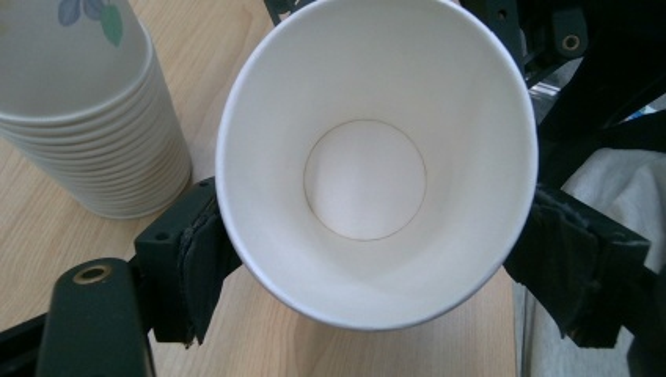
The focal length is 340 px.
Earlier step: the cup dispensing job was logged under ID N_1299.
How much distance lies between the cup at (365, 178) and point (561, 292), point to point? Use centimeters. -> Straight line: 6.4 cm.
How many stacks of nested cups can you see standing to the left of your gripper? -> There is one stack of nested cups.
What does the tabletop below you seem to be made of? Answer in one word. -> Wood
Please report the distance between the lens and the cup at (365, 178). Use centimeters. -> Roughly 11.8 cm.
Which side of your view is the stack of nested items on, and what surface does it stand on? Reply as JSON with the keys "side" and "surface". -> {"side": "left", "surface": "table"}
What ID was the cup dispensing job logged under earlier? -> The cup dispensing job was logged under ID N_1299.
